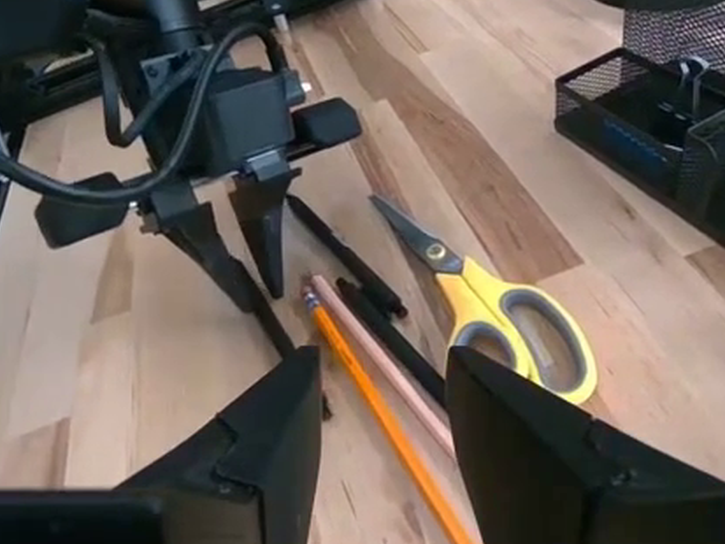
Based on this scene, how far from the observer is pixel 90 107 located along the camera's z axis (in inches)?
24.50

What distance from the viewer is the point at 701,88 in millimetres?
339

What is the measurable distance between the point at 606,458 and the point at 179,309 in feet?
1.063

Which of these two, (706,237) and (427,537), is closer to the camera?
(427,537)

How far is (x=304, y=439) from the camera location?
0.081 meters

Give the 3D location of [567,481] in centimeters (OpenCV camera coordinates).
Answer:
(2.2, 2.3, 6.3)

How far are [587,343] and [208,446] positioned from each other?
0.239m

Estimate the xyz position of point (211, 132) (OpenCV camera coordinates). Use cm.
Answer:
(-7.3, -6.7, 27.1)

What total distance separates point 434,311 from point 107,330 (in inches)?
8.17

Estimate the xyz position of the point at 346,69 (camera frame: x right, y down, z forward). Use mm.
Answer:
(-15, -186, 525)

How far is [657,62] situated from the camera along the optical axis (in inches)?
13.95

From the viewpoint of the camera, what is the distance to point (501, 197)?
0.360 meters

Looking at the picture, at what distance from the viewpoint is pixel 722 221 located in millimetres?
300

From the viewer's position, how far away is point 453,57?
490 mm

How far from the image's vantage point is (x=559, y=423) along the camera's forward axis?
0.244 feet

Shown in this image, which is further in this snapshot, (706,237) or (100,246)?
(100,246)

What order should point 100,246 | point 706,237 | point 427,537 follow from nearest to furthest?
1. point 427,537
2. point 706,237
3. point 100,246

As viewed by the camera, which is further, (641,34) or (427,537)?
(641,34)

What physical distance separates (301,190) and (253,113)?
13.8 cm

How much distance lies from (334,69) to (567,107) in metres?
0.240

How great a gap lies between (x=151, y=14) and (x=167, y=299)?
6.90 inches

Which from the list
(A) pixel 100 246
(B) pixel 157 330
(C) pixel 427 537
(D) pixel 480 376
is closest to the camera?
(D) pixel 480 376

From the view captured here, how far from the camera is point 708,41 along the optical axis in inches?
12.47
